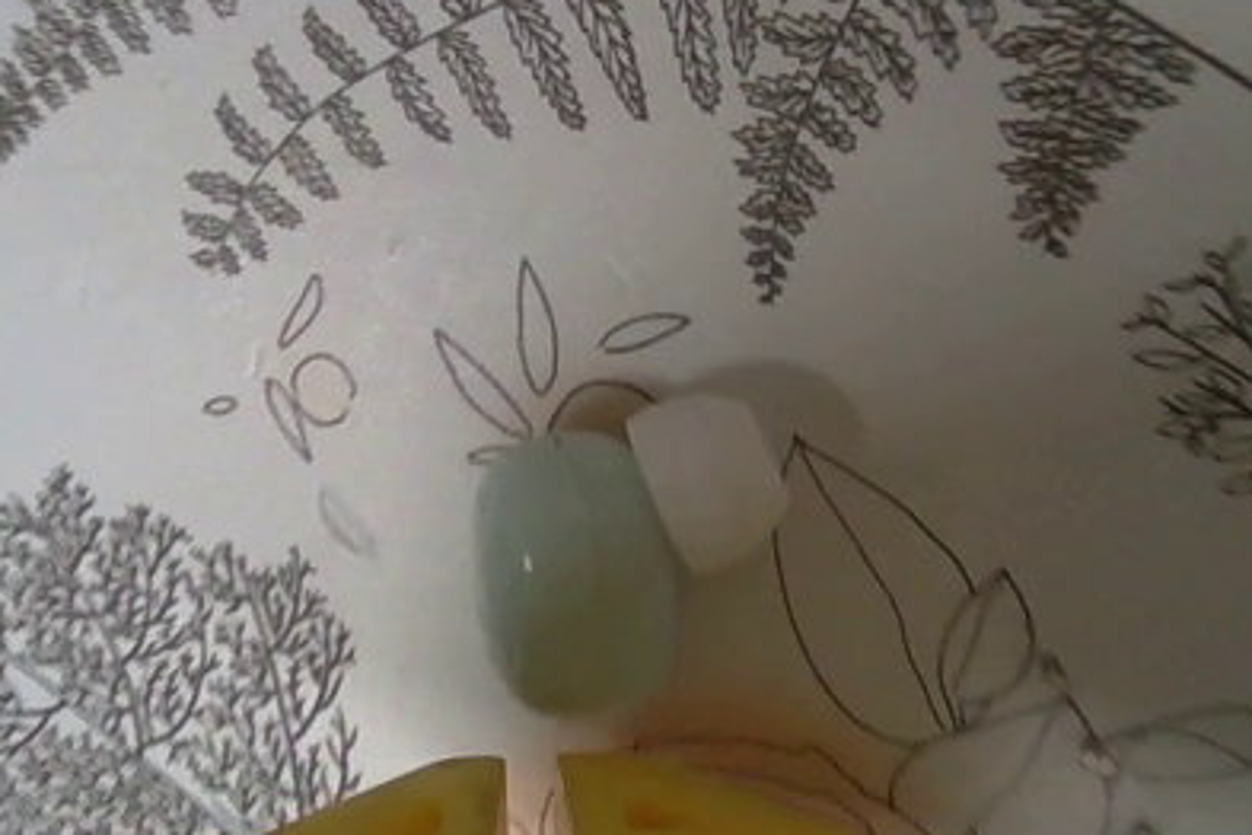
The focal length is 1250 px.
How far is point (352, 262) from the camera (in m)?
0.099
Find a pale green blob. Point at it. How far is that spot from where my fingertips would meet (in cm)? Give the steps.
Where the fingertips would meet: at (531, 810), depth ≈ 9.3 cm
Pale green blob: at (581, 578), depth ≈ 9.1 cm
Ahead = object depth − fingertip depth = 9.1 − 9.3 = -0.2 cm
Right of the fingertips ≈ 0.4 cm
Down from the fingertips ≈ -1.8 cm
Straight-line distance = √(ahead² + right² + down²) = √((-0.2)² + 0.4² + (-1.8)²) = 1.9 cm
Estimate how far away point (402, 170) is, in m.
0.096
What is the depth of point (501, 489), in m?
0.097
